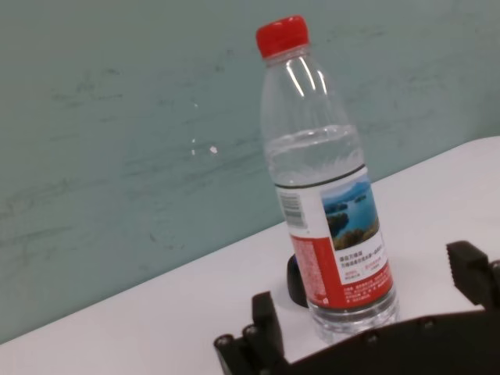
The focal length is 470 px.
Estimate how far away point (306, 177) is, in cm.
29.4
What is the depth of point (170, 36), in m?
0.541
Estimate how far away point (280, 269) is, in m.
0.492
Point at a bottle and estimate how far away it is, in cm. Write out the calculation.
Pixel: (313, 151)
Endpoints: (277, 190), (364, 164)
Size in pixels = √((364 - 277)² + (190 - 164)²) = 91 px
Real size ≈ 5.8 cm
Depth = focal length · real size / size in pixels = 470 · 5.8 / 91 = 30.0 cm
